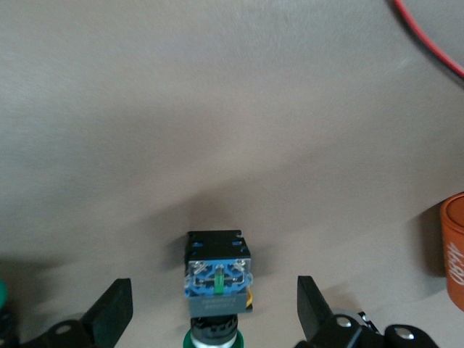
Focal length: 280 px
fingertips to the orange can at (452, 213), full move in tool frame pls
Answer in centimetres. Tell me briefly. It's 15.4 centimetres right, 3.6 centimetres up and 2.3 centimetres forward.
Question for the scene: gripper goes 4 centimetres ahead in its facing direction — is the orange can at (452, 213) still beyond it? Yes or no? no
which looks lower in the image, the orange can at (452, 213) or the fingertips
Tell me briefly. In the image, the fingertips appear lower than the orange can at (452, 213).
